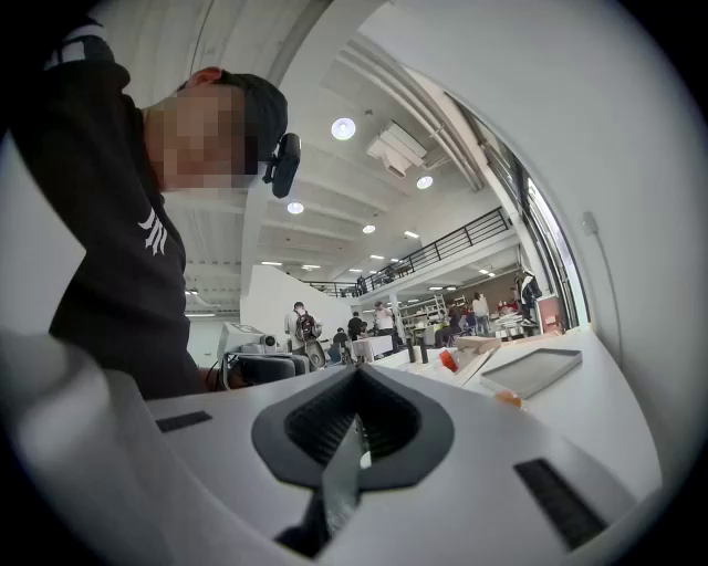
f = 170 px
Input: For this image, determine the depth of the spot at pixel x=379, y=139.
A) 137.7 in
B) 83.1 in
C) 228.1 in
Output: A)
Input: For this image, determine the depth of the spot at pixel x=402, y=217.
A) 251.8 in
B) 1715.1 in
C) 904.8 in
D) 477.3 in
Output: A)
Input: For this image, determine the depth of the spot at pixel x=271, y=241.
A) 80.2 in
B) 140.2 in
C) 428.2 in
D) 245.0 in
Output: D)
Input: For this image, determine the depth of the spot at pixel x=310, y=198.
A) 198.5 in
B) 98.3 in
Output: A)
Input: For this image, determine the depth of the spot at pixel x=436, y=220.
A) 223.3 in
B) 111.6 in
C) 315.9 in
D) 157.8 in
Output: A)
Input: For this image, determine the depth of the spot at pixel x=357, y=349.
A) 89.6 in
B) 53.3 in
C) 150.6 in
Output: C)
